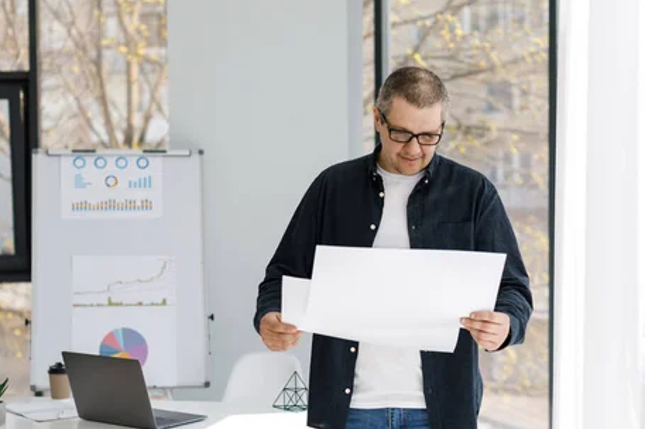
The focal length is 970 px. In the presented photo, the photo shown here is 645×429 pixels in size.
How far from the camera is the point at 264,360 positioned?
4.02 meters

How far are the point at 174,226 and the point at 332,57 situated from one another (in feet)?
3.71

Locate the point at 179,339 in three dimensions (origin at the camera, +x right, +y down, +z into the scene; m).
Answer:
(-0.65, 0.57, 4.37)

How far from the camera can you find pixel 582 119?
1980mm

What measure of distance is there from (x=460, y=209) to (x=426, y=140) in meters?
0.19

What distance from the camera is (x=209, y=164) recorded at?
472 centimetres

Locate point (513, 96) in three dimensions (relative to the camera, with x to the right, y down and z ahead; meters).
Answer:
(1.01, -0.63, 5.20)

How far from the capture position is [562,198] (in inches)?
80.5

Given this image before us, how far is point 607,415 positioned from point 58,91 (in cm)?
419

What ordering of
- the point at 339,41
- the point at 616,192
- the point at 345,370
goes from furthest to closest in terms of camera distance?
the point at 339,41 > the point at 345,370 > the point at 616,192

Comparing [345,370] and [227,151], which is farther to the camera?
[227,151]

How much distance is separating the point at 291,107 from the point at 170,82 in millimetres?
623

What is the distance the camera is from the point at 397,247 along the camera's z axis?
2328 mm

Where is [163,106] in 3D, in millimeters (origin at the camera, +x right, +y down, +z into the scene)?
(-886, -600, 5360)

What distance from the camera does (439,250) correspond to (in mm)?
2135

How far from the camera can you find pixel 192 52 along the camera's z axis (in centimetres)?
476

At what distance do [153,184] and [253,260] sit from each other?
64cm

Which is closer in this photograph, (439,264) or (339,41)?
(439,264)

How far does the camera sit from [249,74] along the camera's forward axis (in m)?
4.73

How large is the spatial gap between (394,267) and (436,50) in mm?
3319

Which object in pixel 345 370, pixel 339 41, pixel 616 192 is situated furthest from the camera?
pixel 339 41

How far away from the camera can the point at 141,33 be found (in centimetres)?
536

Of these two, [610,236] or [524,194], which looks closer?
[610,236]
